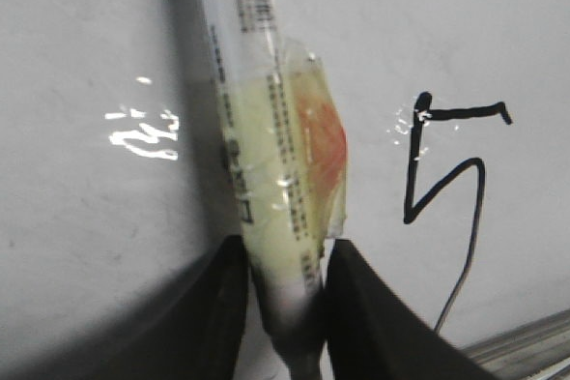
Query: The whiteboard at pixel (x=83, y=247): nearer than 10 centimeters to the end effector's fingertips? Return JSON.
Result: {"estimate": true}
